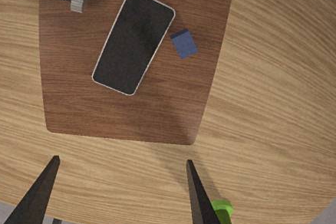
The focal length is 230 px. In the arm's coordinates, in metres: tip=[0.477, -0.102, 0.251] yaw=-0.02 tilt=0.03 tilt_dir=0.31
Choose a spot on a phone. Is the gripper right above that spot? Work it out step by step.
Phone: at (132, 42)
Going straight down, the gripper lands at: (133, 41)
Gap right in the image ≈ -0.001 m
Gap up in the image ≈ -0.001 m
Image right, in the arm's axes = (cos(yaw), sin(yaw)) = (cos(-0.02), sin(-0.02)) = (1.000, -0.020)
Image up, in the arm's axes = (-sin(yaw), cos(yaw)) = (0.020, 1.000)
Move = gap right · image right + gap up · image up = -0.001 · (1.000, -0.020) + (-0.001) · (0.020, 1.000) = (-0.001, -0.001) m
Goal = tip + move = (0.477, -0.102) + (-0.001, -0.001) = (0.476, -0.103) m
Distance to move = √((-0.001)² + (-0.001)²) = 0.001 m
Lined up (within 0.02 m)? 0.001 < 0.02, so yes
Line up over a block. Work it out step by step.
Block: at (184, 43)
Going straight down, the gripper lands at: (133, 41)
Gap right in the image ≈ 0.074 m
Gap up in the image ≈ 0.003 m
Image right, in the arm's axes = (cos(yaw), sin(yaw)) = (cos(-0.02), sin(-0.02)) = (1.000, -0.020)
Image up, in the arm's axes = (-sin(yaw), cos(yaw)) = (0.020, 1.000)
Move = gap right · image right + gap up · image up = 0.074 · (1.000, -0.020) + 0.003 · (0.020, 1.000) = (0.074, 0.002) m
Goal = tip + move = (0.477, -0.102) + (0.074, 0.002) = (0.551, -0.100) m
Distance to move = √(0.074² + 0.002²) = 0.074 m
Lined up before moving (within 0.02 m)? 0.074 ≥ 0.02, so no
